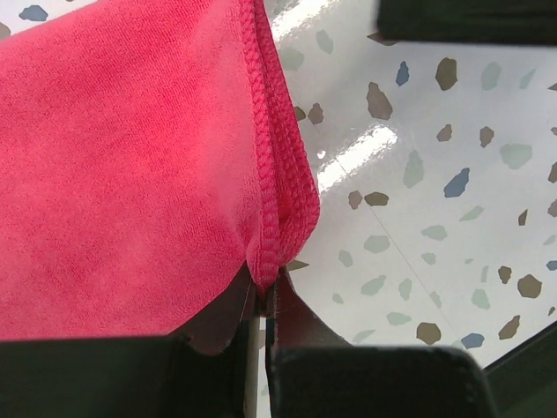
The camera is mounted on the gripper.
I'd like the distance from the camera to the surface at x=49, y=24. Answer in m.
I'd estimate 0.145 meters.
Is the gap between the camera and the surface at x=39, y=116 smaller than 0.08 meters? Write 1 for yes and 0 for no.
0
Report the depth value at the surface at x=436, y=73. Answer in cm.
The camera is 17.8 centimeters from the surface at x=436, y=73.
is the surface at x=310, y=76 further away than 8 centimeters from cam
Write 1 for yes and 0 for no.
1
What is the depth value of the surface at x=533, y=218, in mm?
I'd say 203 millimeters.
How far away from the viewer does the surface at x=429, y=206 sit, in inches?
Depth: 7.7 inches.
